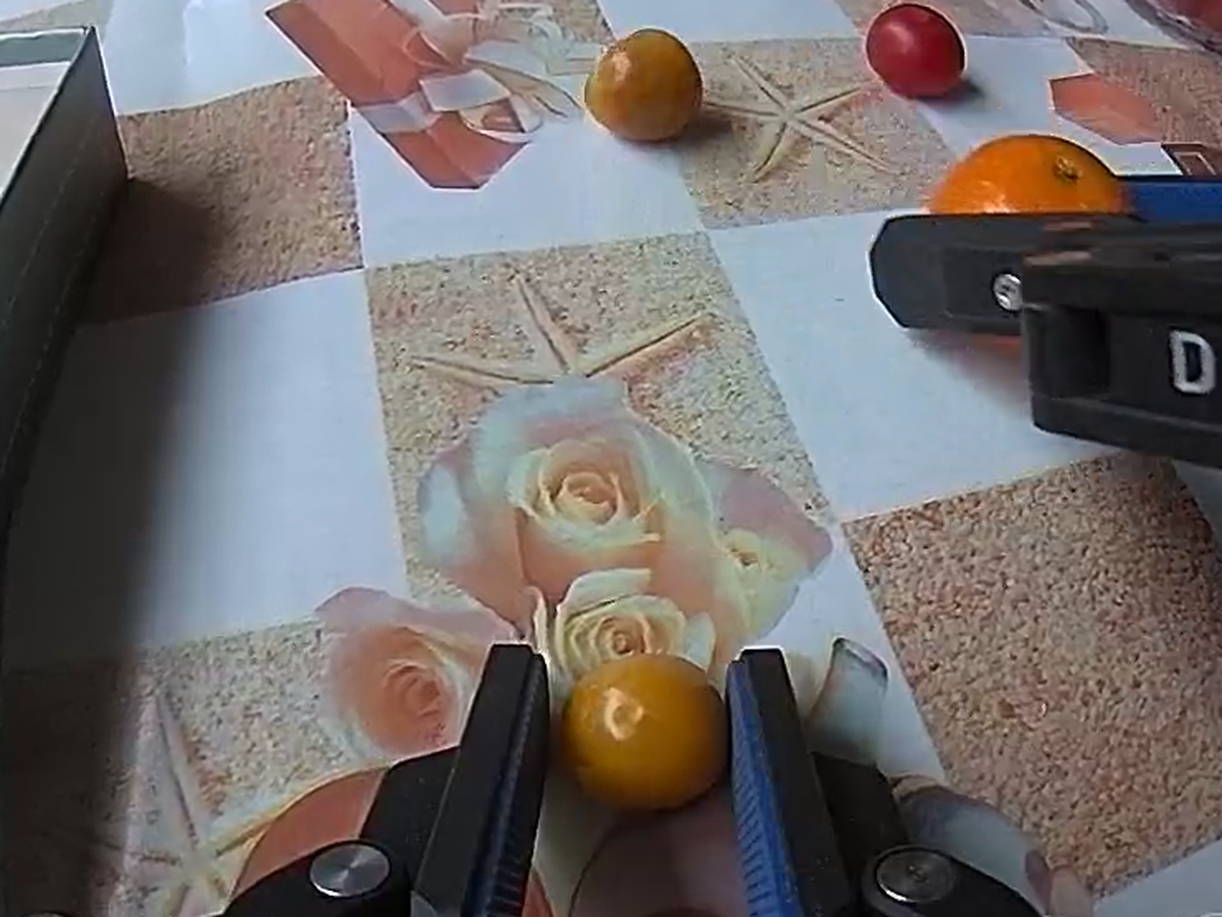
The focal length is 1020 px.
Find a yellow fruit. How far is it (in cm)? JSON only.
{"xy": [648, 717], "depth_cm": 11.4}
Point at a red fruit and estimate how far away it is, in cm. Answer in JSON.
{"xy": [915, 47], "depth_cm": 21.6}
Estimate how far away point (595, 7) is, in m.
0.240
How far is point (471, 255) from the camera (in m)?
0.180
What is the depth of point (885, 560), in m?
0.148
